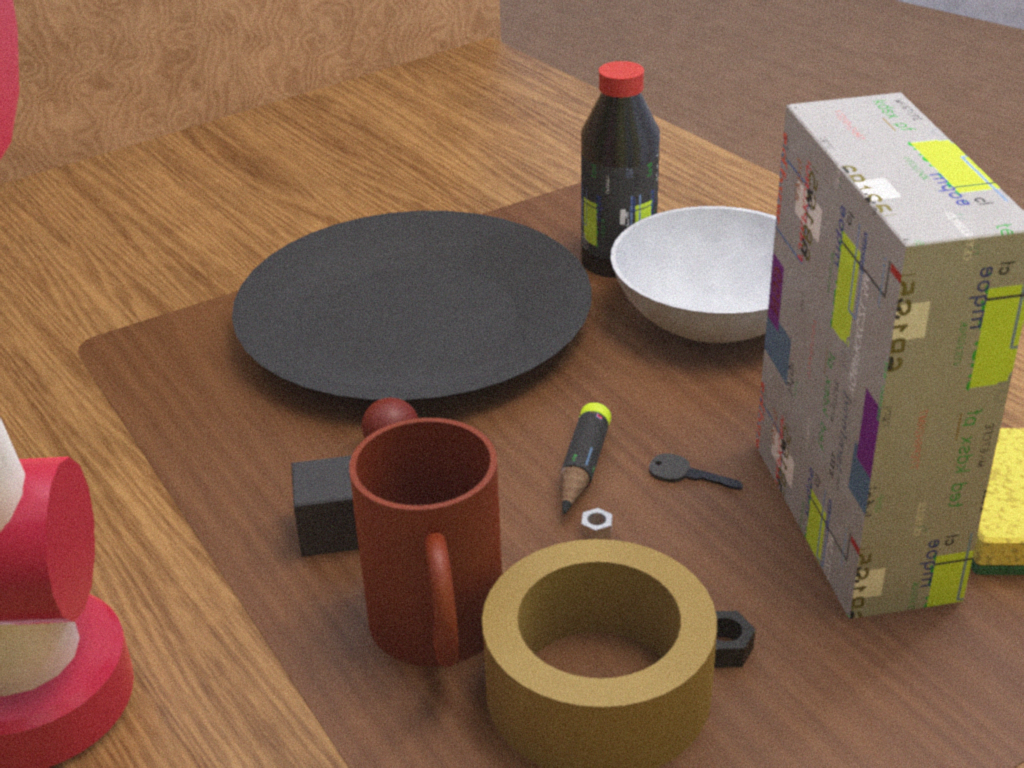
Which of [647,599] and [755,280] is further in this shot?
[755,280]

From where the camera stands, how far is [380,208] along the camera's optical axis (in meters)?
1.087

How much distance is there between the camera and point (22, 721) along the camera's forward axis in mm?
622

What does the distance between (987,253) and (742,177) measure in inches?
21.04

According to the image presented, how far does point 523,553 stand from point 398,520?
0.136 meters

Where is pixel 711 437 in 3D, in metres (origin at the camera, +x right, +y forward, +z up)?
(0.120, 0.832, -0.032)

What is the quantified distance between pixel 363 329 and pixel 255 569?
0.768 ft

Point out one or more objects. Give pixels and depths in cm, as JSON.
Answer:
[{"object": "mug", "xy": [427, 537], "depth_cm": 63.5}, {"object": "marker", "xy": [583, 452], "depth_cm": 79.4}]

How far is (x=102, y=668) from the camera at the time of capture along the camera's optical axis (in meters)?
0.647

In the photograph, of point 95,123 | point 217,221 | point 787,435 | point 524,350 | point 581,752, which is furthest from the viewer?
point 95,123

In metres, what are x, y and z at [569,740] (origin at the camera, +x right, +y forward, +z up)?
(0.026, 0.616, -0.159)

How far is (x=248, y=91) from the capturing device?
124.1 cm

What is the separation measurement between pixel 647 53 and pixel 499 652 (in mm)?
3262

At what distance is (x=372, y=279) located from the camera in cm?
98.8

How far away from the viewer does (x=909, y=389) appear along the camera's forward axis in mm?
624

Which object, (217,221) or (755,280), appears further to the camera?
(217,221)

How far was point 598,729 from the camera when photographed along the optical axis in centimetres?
60.8

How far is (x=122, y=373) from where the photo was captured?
2.975 ft
